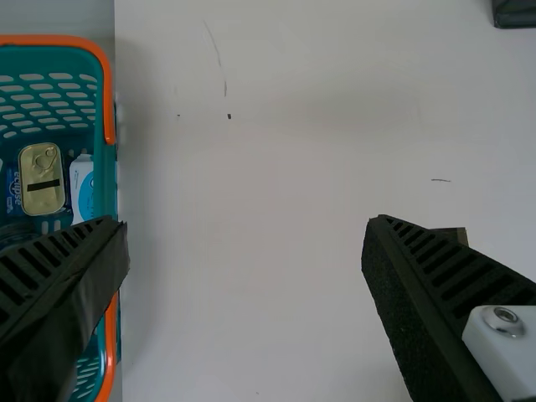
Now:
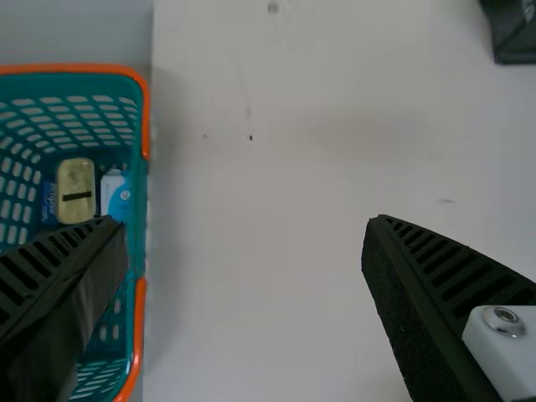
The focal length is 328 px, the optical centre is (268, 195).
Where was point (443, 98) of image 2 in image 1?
[438, 67]
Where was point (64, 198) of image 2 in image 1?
[29, 188]
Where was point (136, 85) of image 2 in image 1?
[94, 60]
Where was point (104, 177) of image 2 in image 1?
[73, 163]
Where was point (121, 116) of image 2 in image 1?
[85, 95]
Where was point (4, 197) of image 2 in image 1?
out of view
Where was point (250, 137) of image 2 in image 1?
[229, 116]
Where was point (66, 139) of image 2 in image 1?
[27, 122]
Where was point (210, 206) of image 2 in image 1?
[186, 193]
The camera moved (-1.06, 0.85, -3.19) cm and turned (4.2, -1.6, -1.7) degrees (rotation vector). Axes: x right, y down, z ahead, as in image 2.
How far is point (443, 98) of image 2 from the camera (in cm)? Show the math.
In image 1: (438, 67)
Lens distortion: small
Corrected for the turn = (438, 67) rotated by (-4.2, 1.6, 1.7) degrees = (449, 97)
Parallax in x = 449 − 443 = 6 px, too small to triangulate
Depth ≈ 44.3 cm
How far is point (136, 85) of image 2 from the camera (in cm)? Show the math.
In image 1: (94, 60)
Lens distortion: small
Corrected for the turn = (94, 60) rotated by (-4.2, 1.6, 1.7) degrees = (114, 84)
Parallax in x = 114 − 136 = -22 px
Pixels from centre = 114 − 268 = -154 px
Depth = (focal length × move right − pixels from centre × move ahead) ÷ parallax = (328 × (-1.06) − (-154) × (-3.19)) ÷ (-22) = (-347.68 − 491.26) ÷ (-22) = -838.94 ÷ (-22) = 38.1 cm
